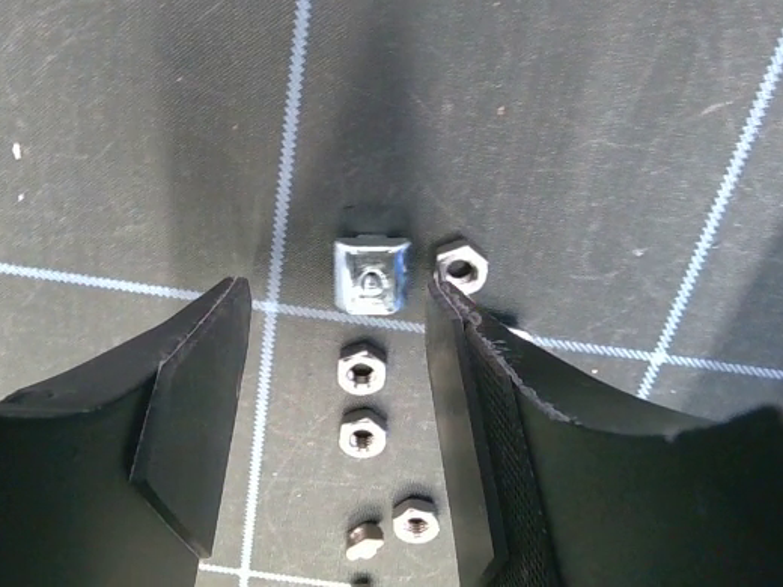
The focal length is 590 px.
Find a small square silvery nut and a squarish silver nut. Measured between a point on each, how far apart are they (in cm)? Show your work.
Small square silvery nut: pixel (371, 264), depth ≈ 15.0 cm
Squarish silver nut: pixel (362, 368), depth ≈ 16.7 cm
Gap across the image ≈ 3.1 cm
Depth gap = 16.7 − 15.0 = 1.7 cm
Distance = √(gap across the image² + depth gap²) = √(3.1² + 1.7²) = 3.5 cm
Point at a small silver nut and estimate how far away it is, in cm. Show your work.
Pixel: (414, 515)
Edges: (393, 521), (437, 521)
Span in pixels = 437 − 393 = 44 px
Real span ≈ 1.4 cm
Depth = focal length × real span / span in pixels = 590 × 1.4 / 44 = 18.8 cm
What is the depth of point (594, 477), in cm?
5.2
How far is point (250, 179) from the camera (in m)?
0.148
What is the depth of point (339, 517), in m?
0.190
